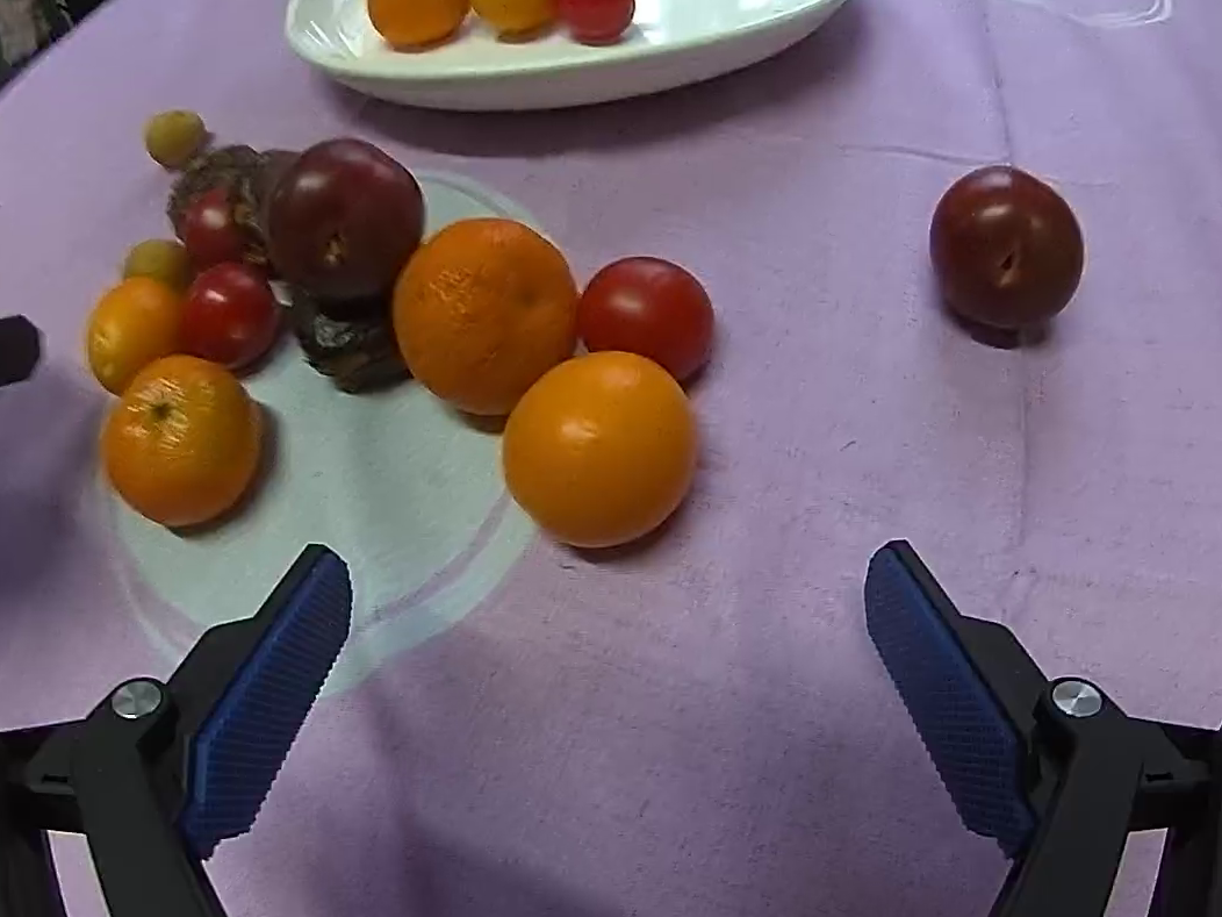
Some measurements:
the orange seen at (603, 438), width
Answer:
1.5 inches
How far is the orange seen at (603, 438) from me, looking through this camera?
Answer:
5.0 inches
